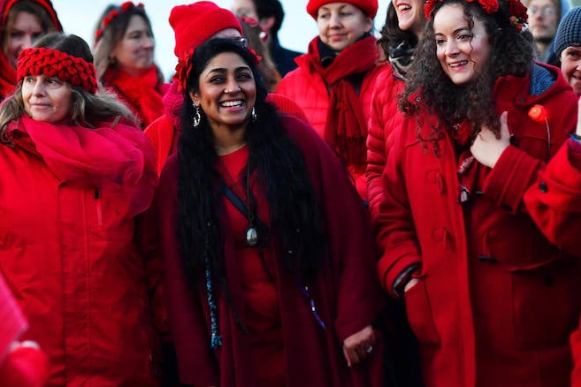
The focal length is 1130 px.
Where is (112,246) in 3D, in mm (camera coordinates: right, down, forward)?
(-836, 252, 5330)

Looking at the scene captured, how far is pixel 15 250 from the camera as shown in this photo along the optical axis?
5.29m

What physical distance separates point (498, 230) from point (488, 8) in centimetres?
98

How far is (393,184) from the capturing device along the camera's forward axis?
528 centimetres

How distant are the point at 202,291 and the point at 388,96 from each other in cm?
139

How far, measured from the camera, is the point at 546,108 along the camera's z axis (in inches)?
193

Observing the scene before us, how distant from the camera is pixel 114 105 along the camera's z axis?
5.78 meters

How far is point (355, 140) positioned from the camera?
6.62m

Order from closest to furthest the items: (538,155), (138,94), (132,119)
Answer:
(538,155)
(132,119)
(138,94)

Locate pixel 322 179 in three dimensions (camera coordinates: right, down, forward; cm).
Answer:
(15, -7, 551)

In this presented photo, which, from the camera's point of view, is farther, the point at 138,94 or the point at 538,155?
the point at 138,94

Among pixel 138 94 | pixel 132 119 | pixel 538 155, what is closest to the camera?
pixel 538 155

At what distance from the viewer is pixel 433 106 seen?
16.8ft

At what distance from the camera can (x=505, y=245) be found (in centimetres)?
488

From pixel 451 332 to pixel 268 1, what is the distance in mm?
4742

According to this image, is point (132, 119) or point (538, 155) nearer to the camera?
point (538, 155)

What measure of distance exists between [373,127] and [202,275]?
3.89ft

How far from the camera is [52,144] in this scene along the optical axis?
209 inches

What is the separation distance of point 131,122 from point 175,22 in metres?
0.88

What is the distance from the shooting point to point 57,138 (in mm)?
5323

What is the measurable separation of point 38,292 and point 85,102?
100 cm

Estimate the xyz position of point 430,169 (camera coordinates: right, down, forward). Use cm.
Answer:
(62, -11, 506)

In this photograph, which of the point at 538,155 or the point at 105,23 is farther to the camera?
the point at 105,23
